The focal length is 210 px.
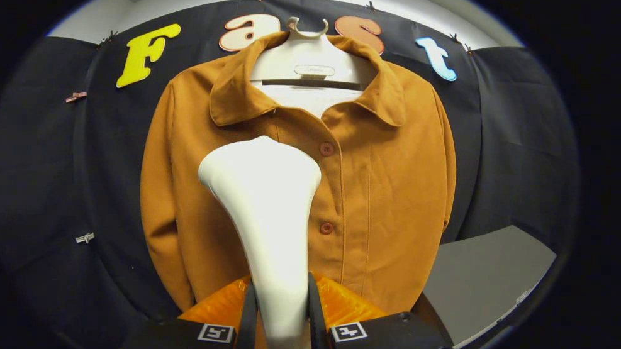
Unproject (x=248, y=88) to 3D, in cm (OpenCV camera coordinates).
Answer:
(-5.3, -9.0, 16.7)

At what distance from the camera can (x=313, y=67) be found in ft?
0.705

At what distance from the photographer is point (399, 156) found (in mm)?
230

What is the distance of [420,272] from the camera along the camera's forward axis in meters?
0.237

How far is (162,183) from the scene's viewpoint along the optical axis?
0.183 metres

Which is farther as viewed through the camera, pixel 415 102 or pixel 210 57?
pixel 210 57

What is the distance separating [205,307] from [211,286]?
0.505 ft

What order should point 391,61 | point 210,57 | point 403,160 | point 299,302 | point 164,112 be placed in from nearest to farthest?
1. point 299,302
2. point 164,112
3. point 403,160
4. point 210,57
5. point 391,61

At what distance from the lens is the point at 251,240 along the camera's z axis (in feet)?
0.359

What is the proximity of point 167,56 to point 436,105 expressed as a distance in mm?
778

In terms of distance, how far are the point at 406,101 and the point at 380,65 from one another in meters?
0.062

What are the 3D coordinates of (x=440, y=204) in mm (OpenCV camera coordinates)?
(179, 42, 239)

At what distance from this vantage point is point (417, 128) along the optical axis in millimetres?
234

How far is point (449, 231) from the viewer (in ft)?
2.718

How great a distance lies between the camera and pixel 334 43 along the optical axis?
0.777 feet

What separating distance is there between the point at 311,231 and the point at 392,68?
0.887 feet

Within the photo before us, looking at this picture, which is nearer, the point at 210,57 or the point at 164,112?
the point at 164,112

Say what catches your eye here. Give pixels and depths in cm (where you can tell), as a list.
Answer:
- white garment steamer (265,205): 11.5 cm
- white hanger (308,57)
- orange-brown buttoned shirt (379,192): 22.9 cm
